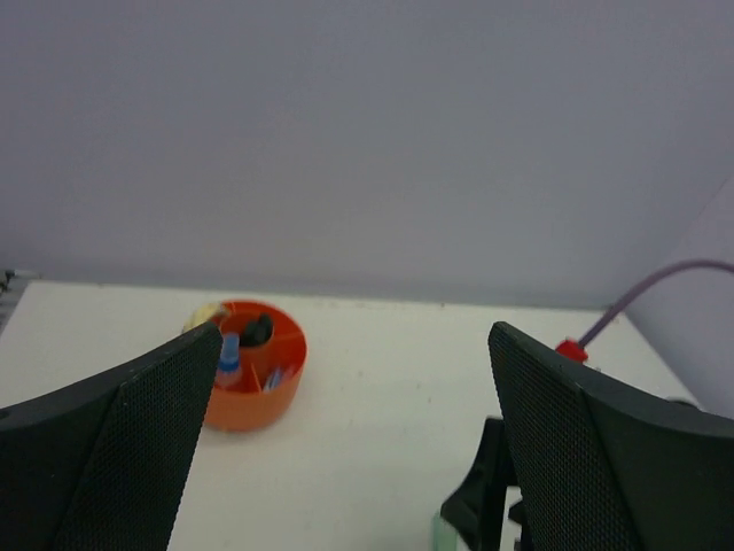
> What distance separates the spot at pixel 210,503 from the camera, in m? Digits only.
0.456
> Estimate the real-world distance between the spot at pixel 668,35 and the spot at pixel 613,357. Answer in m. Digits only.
0.503
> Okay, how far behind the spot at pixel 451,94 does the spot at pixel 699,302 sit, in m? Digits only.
0.253
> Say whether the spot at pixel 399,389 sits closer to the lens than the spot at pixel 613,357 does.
Yep.
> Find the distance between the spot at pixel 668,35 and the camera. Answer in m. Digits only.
0.599
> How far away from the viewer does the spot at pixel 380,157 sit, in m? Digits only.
0.649
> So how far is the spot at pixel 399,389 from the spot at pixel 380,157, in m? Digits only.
0.331
